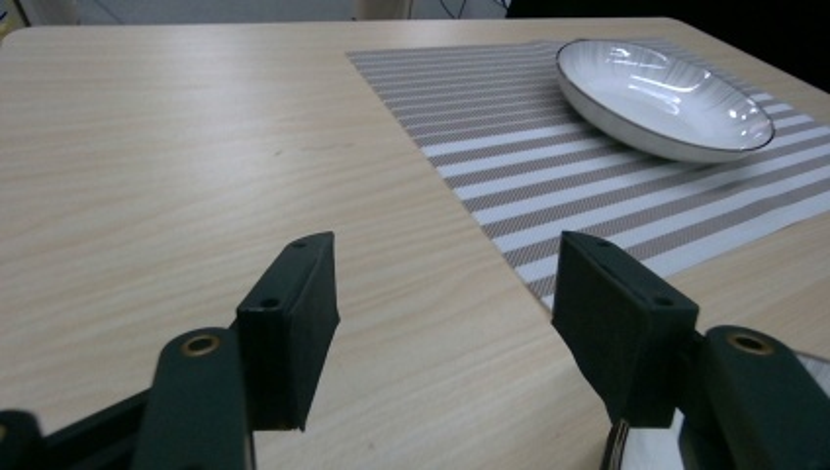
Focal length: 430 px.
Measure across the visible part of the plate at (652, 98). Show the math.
Actual size ≈ 17.3 cm
Opposite edges: (558, 67), (766, 143)
Size in pixels = √((766 − 558)² + (143 − 67)²) = 221 px
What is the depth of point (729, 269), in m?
0.26
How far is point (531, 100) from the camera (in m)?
0.38
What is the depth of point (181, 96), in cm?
29.8
